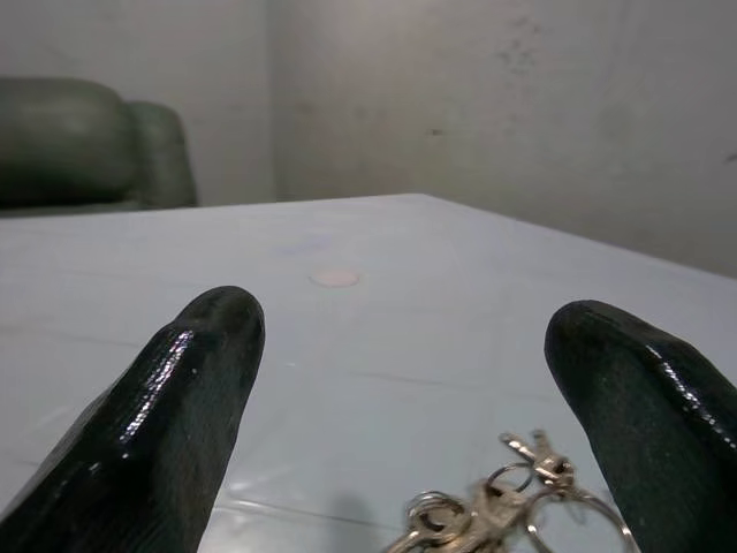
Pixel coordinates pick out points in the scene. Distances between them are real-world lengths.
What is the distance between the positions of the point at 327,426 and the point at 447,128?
2.851ft

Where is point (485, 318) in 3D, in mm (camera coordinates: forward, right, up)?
(383, 90, -38)

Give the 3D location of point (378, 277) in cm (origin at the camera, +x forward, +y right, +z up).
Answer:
(46.9, 0.3, -0.5)

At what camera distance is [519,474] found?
21.3 centimetres

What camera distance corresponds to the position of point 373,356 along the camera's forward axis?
316 millimetres

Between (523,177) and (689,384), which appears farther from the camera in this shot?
(523,177)

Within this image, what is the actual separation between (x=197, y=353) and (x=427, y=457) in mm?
177

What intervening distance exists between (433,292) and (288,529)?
0.28m

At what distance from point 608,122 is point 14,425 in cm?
87.3

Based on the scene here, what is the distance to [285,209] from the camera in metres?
0.78

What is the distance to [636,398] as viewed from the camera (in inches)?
2.86

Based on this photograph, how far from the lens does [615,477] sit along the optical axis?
0.08 m

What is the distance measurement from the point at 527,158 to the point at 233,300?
0.86 meters

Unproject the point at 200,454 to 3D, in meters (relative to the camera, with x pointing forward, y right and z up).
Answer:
(0.069, -0.026, -0.027)

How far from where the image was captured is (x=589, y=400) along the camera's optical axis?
8.7 centimetres

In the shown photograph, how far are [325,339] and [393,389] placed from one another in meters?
0.08

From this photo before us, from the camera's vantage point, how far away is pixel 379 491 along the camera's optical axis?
0.662 feet

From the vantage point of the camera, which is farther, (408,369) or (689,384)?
(408,369)

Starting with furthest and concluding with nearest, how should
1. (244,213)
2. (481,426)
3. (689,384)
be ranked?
1. (244,213)
2. (481,426)
3. (689,384)

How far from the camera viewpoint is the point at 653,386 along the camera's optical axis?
0.226ft

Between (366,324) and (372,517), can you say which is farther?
(366,324)

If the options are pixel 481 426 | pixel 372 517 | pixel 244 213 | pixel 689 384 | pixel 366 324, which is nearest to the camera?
pixel 689 384

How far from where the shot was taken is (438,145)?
40.70 inches
